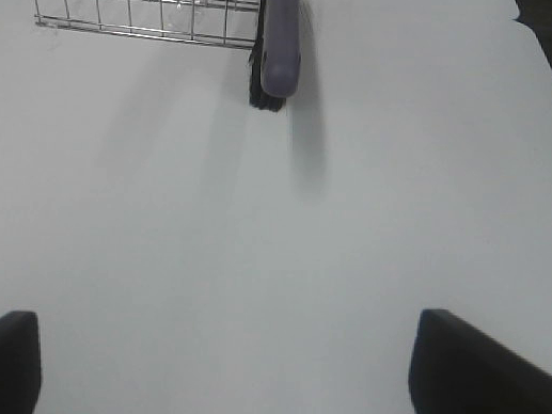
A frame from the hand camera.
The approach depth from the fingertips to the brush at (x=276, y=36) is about 31.7 cm.
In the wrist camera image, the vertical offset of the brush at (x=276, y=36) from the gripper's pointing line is 5.0 cm up.
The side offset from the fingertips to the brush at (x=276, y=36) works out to 4.3 cm right.
